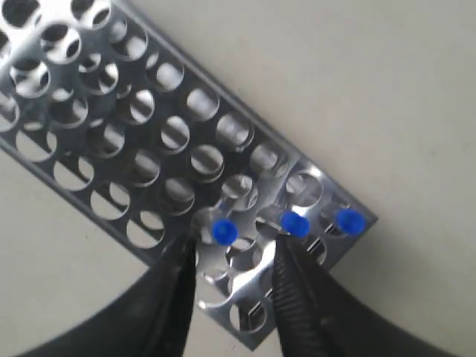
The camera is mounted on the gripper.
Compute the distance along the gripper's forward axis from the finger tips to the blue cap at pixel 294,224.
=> The blue cap at pixel 294,224 is 67 millimetres ahead.
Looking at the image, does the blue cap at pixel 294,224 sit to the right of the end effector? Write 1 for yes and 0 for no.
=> 1
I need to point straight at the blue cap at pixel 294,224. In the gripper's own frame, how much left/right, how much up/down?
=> It's 32 millimetres to the right and 25 millimetres down in the gripper's frame.
